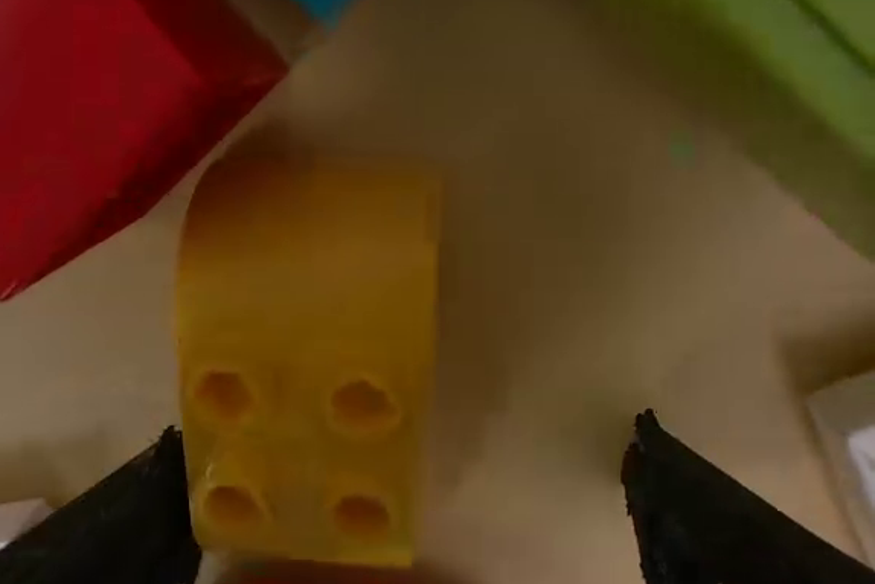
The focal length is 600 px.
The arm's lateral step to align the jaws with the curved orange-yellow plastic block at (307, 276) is 0.01 meters left.
